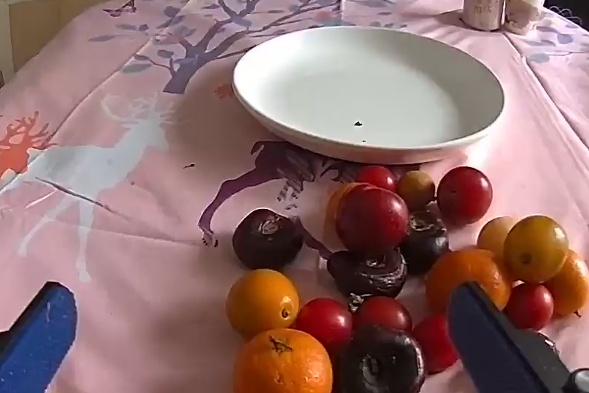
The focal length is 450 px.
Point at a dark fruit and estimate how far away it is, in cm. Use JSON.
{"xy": [379, 372], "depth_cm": 18.3}
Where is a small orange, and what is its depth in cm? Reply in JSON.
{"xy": [281, 382], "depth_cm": 17.2}
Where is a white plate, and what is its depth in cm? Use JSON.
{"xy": [387, 96], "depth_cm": 43.2}
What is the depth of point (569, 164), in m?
0.332
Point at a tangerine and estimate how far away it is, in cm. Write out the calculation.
Pixel: (261, 302)
Edges: (226, 310), (297, 291)
Size in pixels = √((297 - 226)² + (310 - 291)²) = 73 px
Physical size ≈ 3.7 cm
Distance from the camera = focal length · physical size / size in pixels = 450 · 3.7 / 73 = 22.8 cm
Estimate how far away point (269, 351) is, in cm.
18.2
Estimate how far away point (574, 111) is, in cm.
40.9
